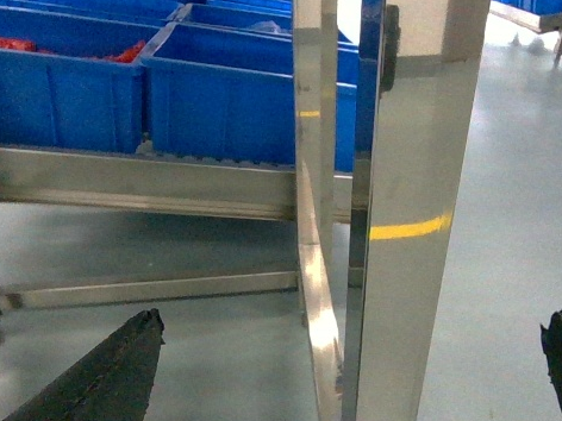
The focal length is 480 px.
Input: Fingertips to the shelving rack near <411, 200>: how far, in centimetres? Leave out the unit.
Output: 11.1
